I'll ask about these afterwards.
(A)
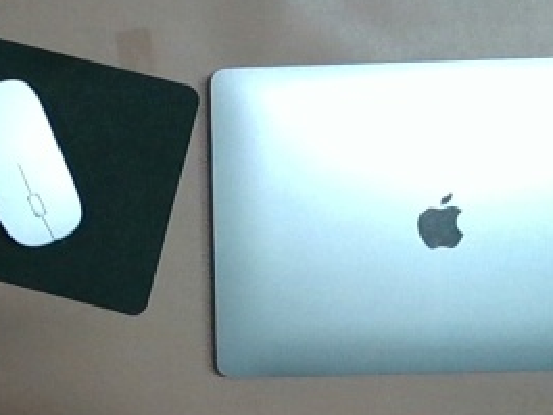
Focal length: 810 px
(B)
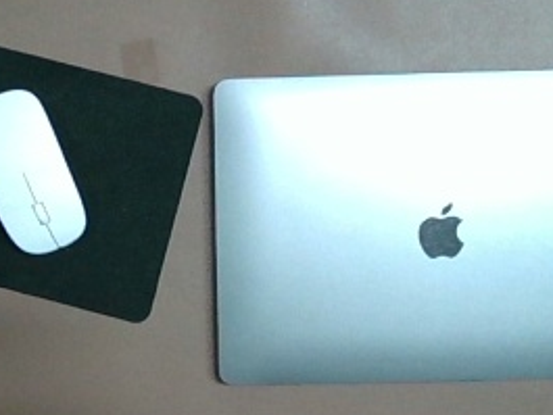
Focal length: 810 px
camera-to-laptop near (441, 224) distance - 576 millimetres.
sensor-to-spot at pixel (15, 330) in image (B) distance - 550 millimetres.
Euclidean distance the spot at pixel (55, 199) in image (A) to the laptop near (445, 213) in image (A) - 263 millimetres.
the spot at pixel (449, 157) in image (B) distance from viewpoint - 576 millimetres.
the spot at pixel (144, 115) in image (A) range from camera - 549 millimetres.
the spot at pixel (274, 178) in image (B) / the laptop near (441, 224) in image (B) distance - 118 millimetres.
